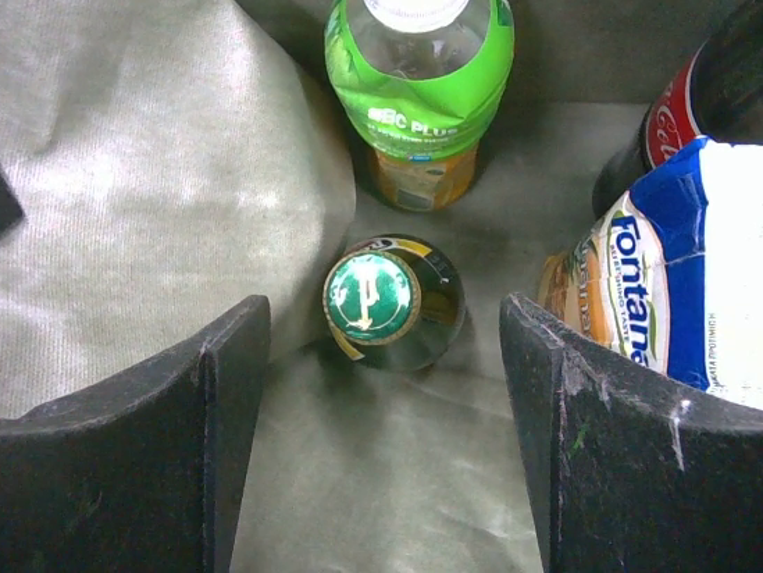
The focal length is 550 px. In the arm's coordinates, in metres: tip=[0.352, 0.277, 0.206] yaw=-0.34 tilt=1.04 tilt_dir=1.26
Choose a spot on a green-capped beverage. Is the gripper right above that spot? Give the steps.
Green-capped beverage: pixel (387, 299)
Spot straight below the gripper: (385, 305)
Error right in the picture ~ 0.000 m
Error up in the picture ~ 0.002 m
Picture right, in the arm's axes = (cos(yaw), sin(yaw)) = (cos(-0.34), sin(-0.34)) = (0.943, -0.333)
Picture up, in the arm's axes = (-sin(yaw), cos(yaw)) = (0.333, 0.943)
Move = error right * picture right + error up * picture up = 0.000 * (0.943, -0.333) + 0.002 * (0.333, 0.943) = (0.001, 0.002) m
New position = tip + move = (0.352, 0.277) + (0.001, 0.002) = (0.353, 0.279) m
Distance to move = sqrt(0.001**2 + 0.002**2) = 0.002 m
Lined up (within 0.02 m)? 0.002 < 0.02, so yes
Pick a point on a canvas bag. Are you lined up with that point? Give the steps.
Canvas bag: pixel (102, 184)
Spot straight below the gripper: (385, 305)
Error right in the picture ~ -0.083 m
Error up in the picture ~ 0.036 m
Picture right, in the arm's axes = (cos(yaw), sin(yaw)) = (cos(-0.34), sin(-0.34)) = (0.943, -0.333)
Picture up, in the arm's axes = (-sin(yaw), cos(yaw)) = (0.333, 0.943)
Move = error right * picture right + error up * picture up = -0.083 * (0.943, -0.333) + 0.036 * (0.333, 0.943) = (-0.066, 0.062) m
New position = tip + move = (0.352, 0.277) + (-0.066, 0.062) = (0.286, 0.339) m
Distance to move = sqrt((-0.066)**2 + 0.062**2) = 0.091 m
Lined up (within 0.02 m)? 0.091 >= 0.02, so no
